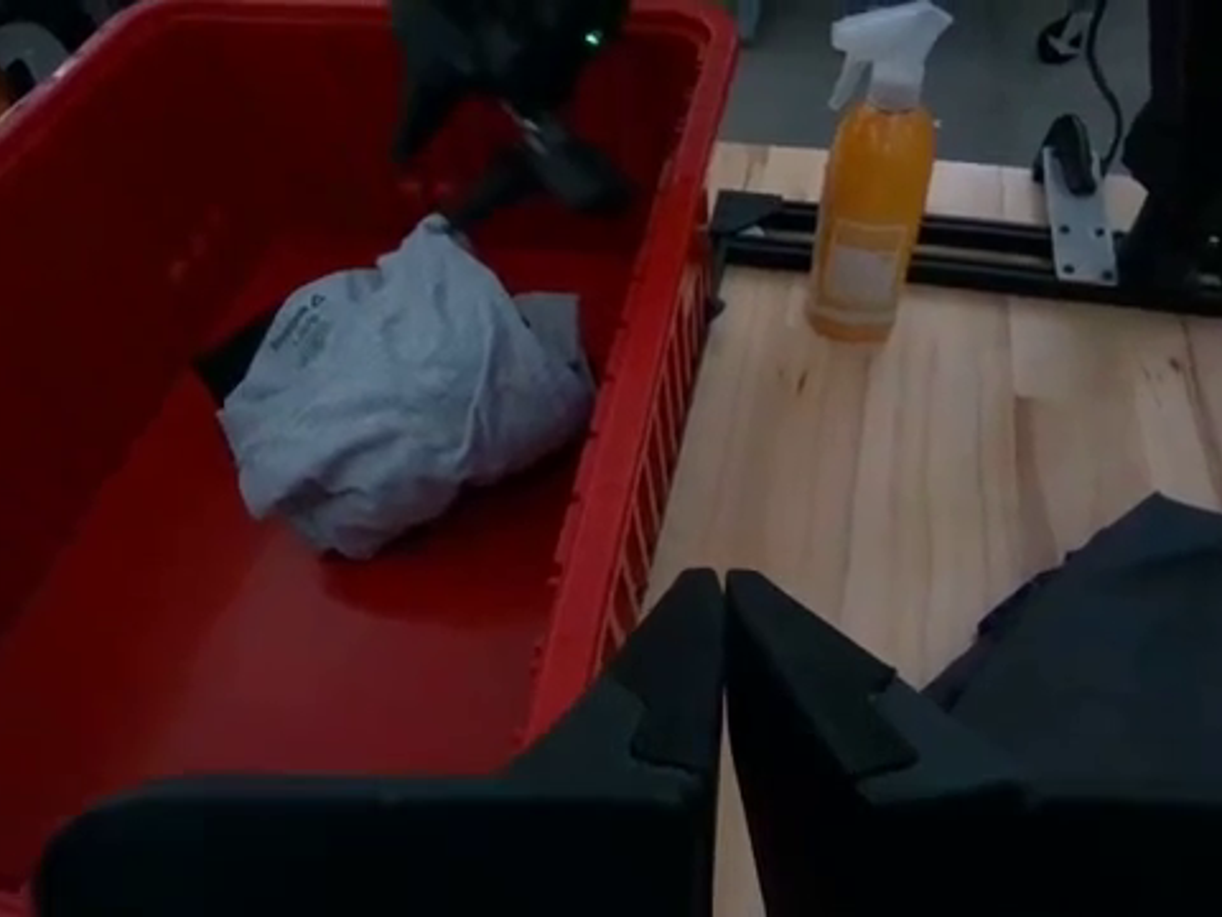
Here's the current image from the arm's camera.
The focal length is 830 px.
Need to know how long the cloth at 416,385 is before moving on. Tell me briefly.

Estimated 23.2 cm.

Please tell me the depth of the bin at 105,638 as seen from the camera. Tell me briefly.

51.6 cm, roughly.

